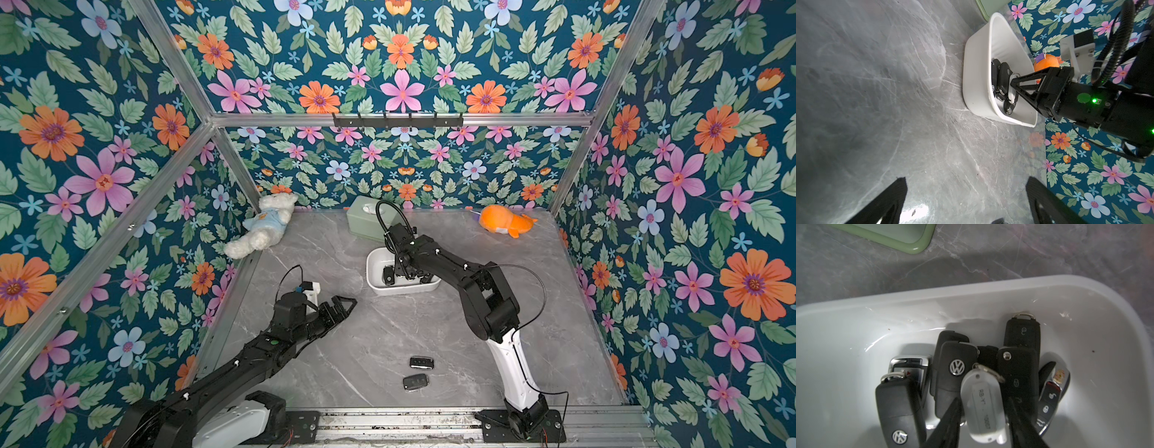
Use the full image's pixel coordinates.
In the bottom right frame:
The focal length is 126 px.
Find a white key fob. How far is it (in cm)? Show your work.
Pixel: (982, 402)
Endpoints: (962, 405), (1002, 403)
Size in pixels = sqrt((1002 - 962)**2 + (405 - 403)**2) = 40 px
Physical size ~ 2.7 cm
Depth = focal length * physical size / size in pixels = 126 * 2.7 / 40 = 8.5 cm
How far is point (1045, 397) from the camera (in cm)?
11.3
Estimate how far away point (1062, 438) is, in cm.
13.4
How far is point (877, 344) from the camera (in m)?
0.138
